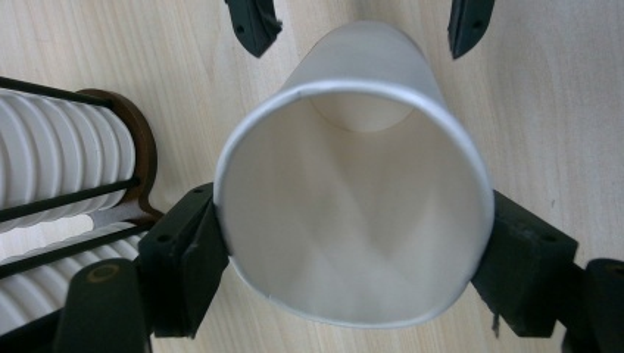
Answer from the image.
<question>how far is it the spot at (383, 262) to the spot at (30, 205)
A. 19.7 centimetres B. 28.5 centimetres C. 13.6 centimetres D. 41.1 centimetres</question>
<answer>A. 19.7 centimetres</answer>
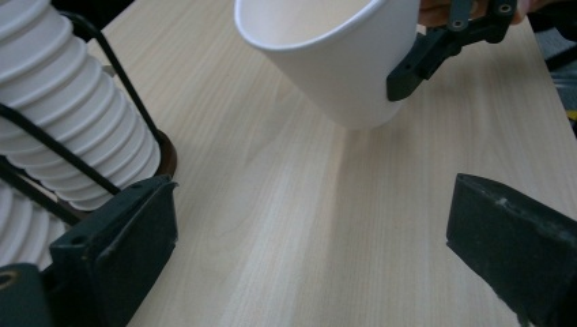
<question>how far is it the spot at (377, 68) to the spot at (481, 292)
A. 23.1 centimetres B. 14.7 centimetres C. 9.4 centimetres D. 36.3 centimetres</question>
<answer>B. 14.7 centimetres</answer>
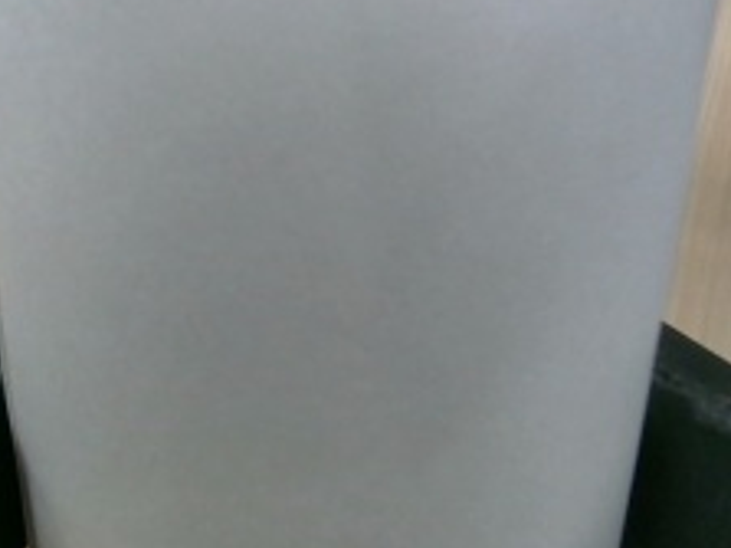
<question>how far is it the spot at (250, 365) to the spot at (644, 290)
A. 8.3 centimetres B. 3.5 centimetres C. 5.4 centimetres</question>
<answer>B. 3.5 centimetres</answer>
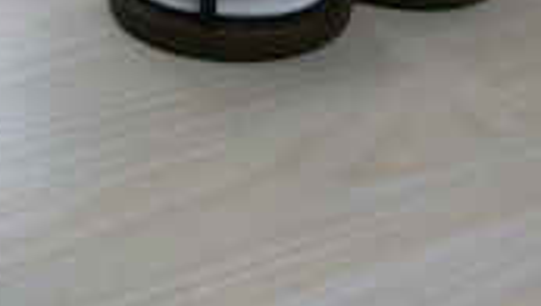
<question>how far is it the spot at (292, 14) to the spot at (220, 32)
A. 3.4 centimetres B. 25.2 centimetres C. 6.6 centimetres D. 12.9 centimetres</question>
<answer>A. 3.4 centimetres</answer>
